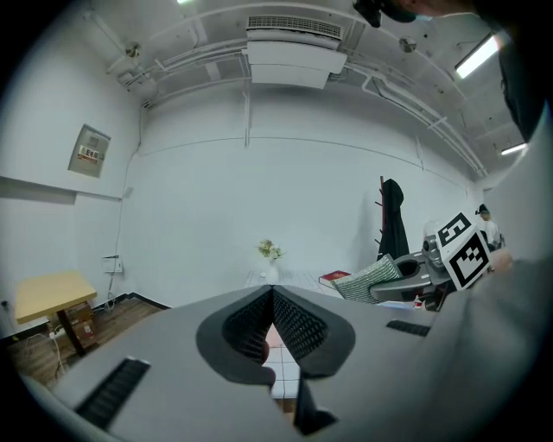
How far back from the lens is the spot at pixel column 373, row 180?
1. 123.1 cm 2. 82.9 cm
1.
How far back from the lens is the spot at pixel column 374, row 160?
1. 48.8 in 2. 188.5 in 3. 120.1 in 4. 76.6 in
1.
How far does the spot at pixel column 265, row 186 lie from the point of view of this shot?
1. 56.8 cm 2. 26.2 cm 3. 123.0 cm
3.
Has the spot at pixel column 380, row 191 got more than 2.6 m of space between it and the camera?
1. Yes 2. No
2.
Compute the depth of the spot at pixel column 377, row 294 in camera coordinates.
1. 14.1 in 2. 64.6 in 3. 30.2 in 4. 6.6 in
4.
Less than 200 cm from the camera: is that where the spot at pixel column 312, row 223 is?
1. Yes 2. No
1.
